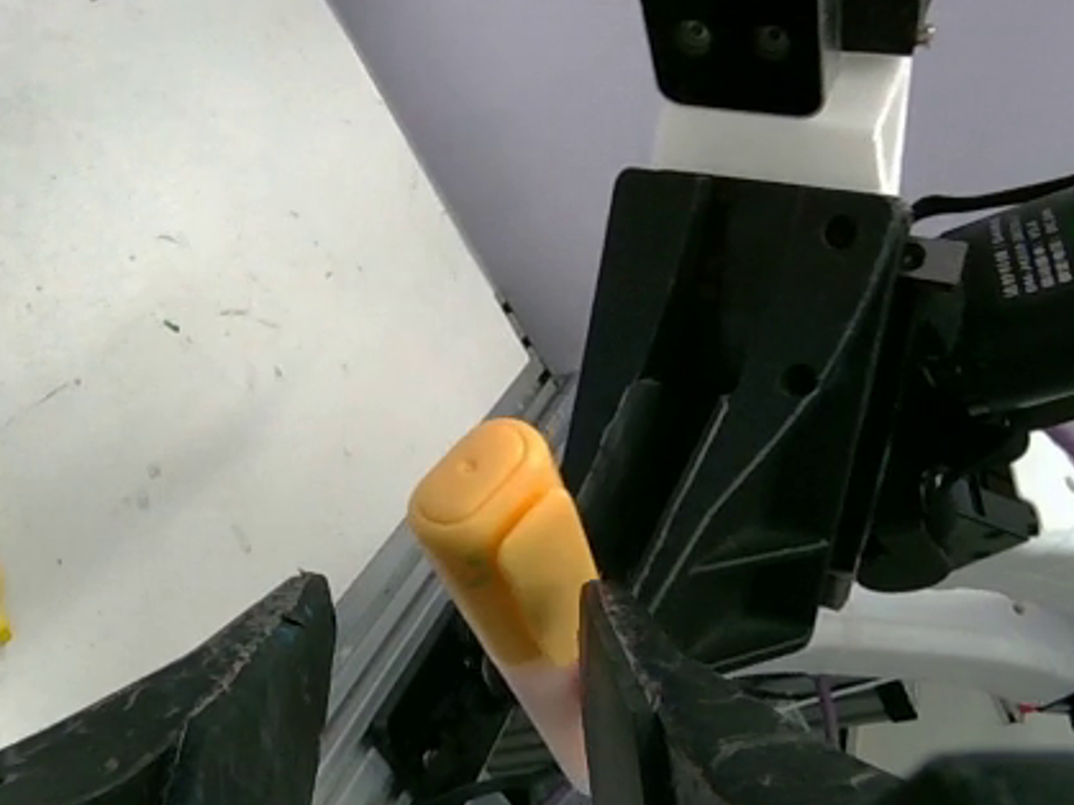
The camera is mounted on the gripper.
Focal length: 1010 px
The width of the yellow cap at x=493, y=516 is 0.022 m.
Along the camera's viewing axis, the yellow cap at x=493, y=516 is 0.136 m out.
